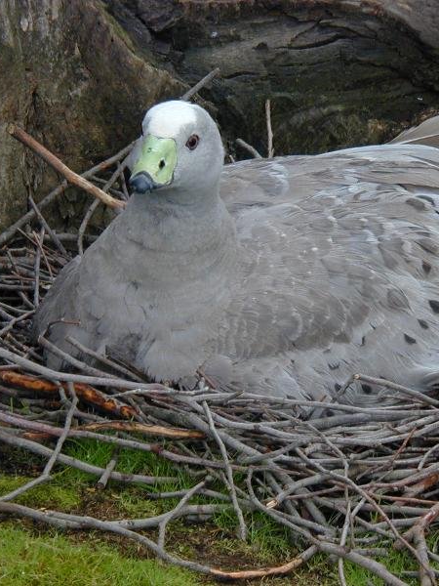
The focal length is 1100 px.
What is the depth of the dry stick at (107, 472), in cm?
486.7
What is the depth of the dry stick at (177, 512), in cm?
469.9
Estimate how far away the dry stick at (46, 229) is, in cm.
634.8
